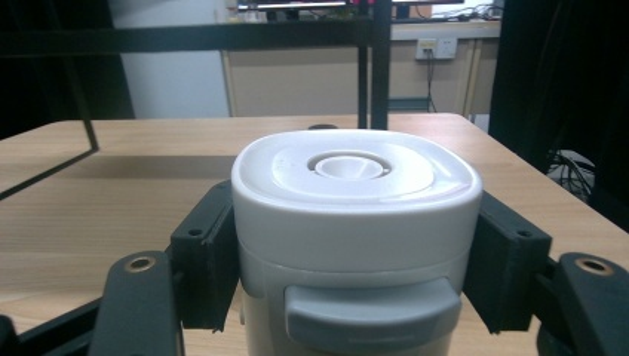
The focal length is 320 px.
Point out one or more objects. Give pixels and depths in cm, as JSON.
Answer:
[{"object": "white cup", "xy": [356, 245], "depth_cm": 6.1}]

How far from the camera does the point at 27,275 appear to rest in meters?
0.239

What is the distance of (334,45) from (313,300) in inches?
7.48

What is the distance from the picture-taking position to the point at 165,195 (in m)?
0.346

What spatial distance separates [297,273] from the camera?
0.064 meters

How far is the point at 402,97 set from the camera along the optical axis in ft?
5.244

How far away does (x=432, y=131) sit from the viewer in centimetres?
52.4

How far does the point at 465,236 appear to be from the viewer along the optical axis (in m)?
0.069

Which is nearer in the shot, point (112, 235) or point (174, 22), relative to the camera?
point (112, 235)

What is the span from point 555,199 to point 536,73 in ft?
3.948

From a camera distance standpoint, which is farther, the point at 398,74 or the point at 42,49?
the point at 398,74

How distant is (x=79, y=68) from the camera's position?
1.427 metres

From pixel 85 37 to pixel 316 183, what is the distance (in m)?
0.249

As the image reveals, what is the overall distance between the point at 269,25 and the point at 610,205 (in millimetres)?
1394

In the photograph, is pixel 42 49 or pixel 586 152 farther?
pixel 586 152

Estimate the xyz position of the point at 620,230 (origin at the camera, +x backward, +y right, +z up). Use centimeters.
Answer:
(-26.8, 25.6, -4.4)

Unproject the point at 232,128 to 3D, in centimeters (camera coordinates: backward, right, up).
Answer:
(-57.5, -14.6, 8.8)

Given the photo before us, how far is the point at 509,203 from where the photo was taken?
1.019ft
